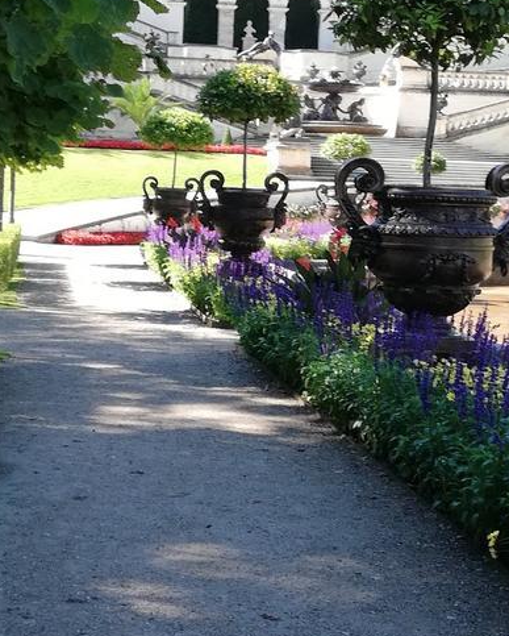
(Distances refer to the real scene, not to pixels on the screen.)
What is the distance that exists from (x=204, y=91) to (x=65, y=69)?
591 inches

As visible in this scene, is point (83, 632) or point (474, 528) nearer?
point (83, 632)

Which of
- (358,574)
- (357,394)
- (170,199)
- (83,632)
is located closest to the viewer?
(83,632)

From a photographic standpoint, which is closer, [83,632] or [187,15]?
[83,632]

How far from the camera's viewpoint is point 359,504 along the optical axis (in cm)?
670

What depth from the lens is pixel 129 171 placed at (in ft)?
122

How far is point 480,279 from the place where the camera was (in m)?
8.96

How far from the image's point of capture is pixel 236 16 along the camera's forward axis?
207 feet

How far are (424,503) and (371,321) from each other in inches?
124

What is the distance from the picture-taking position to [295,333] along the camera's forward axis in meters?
10.2

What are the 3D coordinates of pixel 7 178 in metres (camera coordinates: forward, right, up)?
(34.74, -6.13, 3.46)

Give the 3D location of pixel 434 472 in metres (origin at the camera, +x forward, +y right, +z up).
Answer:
(6.49, 0.84, -0.72)

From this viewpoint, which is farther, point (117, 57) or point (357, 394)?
point (357, 394)

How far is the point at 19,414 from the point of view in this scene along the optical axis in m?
8.93

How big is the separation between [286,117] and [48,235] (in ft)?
27.4

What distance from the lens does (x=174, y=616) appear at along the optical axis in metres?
4.87

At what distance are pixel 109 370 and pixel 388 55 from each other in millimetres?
45605

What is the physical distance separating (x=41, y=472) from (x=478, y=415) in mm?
2307

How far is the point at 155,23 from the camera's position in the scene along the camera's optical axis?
6024 centimetres

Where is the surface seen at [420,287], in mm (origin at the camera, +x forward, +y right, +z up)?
(8856, 1047, 191)

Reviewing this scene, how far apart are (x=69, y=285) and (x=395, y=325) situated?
1024cm

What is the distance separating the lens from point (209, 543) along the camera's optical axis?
589 centimetres

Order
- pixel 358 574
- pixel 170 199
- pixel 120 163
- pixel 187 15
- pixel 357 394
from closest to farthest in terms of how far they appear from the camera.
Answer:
pixel 358 574 → pixel 357 394 → pixel 170 199 → pixel 120 163 → pixel 187 15
